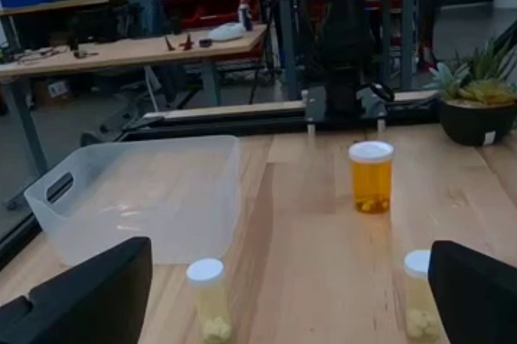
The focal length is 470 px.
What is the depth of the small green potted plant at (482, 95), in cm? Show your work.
True span ~ 11.7 cm
Edge pixels: (466, 58), (501, 138)
Span in the image = sqrt((501 - 466)**2 + (138 - 58)**2) = 87 px
Depth = focal length * true span / span in the image = 470 * 11.7 / 87 = 63.2 cm
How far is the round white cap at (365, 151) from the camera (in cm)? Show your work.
True span ~ 4.3 cm
Edge pixels: (349, 151), (392, 151)
Span in the image = 392 - 349 = 43 px
Depth = focal length * true span / span in the image = 470 * 4.3 / 43 = 47.0 cm
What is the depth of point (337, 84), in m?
0.710
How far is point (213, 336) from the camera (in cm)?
34.5
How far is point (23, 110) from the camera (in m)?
2.801
